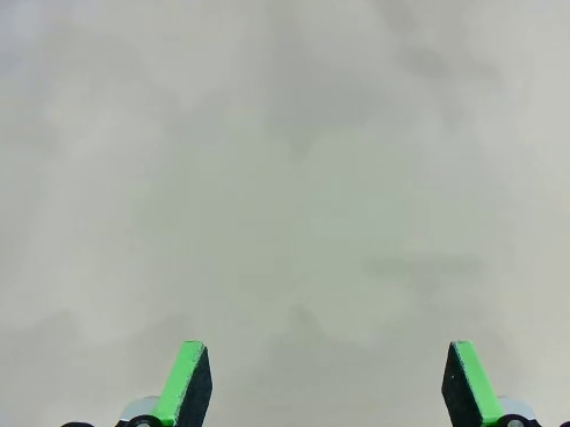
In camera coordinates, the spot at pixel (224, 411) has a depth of 27.4 cm.
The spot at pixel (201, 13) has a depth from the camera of 25.7 cm.
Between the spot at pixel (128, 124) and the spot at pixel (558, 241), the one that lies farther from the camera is the spot at pixel (558, 241).
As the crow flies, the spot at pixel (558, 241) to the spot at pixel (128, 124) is 34.1 cm.
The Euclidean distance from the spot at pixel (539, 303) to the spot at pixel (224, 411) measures 26.5 cm.
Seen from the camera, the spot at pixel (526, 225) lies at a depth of 29.1 cm.
